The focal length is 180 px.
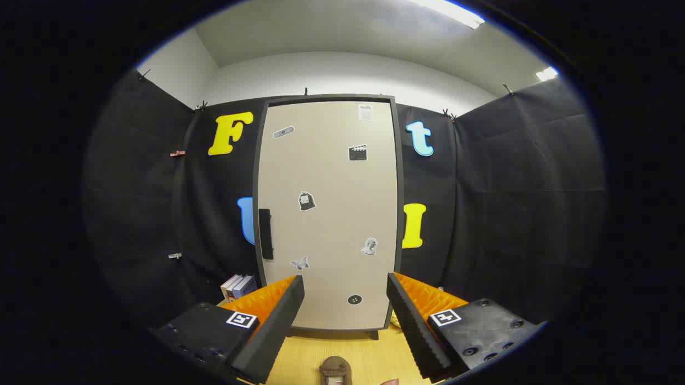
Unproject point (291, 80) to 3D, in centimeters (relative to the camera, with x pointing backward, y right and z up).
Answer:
(-100.3, -36.3, 90.7)

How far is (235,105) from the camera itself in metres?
0.897

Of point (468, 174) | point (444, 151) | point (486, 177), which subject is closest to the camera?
point (486, 177)

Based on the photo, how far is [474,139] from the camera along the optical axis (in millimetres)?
845

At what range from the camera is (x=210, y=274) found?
698 millimetres

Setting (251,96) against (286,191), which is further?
(251,96)

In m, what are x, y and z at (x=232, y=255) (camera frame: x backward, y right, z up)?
(-0.785, -0.593, -0.380)

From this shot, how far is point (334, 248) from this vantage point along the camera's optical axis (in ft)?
1.253

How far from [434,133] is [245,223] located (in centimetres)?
133.6

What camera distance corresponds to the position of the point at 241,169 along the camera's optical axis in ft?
2.852

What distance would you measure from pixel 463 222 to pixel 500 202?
318 millimetres

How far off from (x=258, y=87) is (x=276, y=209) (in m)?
1.165

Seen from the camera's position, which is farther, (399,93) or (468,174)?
(399,93)

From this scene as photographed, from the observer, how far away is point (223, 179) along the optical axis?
84.6 cm

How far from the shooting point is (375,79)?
1069 millimetres

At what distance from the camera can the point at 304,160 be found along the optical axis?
0.404m

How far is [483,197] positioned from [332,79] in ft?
4.236

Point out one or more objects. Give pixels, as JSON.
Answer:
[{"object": "shoe cabinet", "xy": [328, 215]}, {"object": "pale wooden tabletop", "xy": [369, 353]}, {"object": "small brown shoe", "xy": [335, 374]}]
